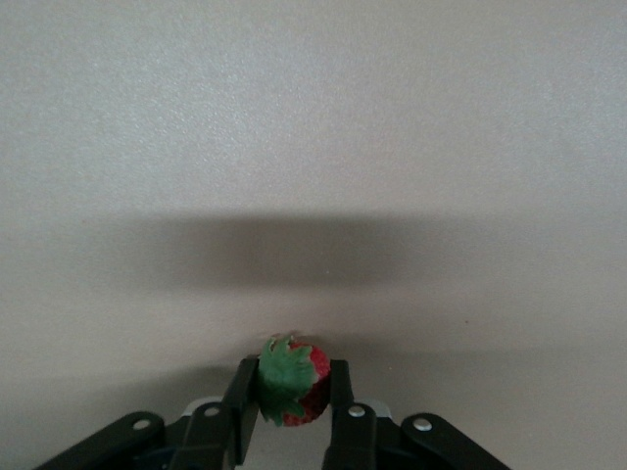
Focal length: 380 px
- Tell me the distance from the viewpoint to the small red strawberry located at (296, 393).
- I'd estimate 13.8 centimetres.
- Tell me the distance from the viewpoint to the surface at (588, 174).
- I'd estimate 16.2 centimetres.
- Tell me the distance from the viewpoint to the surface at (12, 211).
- I'd estimate 13.7 centimetres.
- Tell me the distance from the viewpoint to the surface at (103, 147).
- I'd estimate 13.7 centimetres.
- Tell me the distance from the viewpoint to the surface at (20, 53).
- I'd estimate 12.9 centimetres.
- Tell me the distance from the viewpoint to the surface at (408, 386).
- I'd estimate 16.8 centimetres.
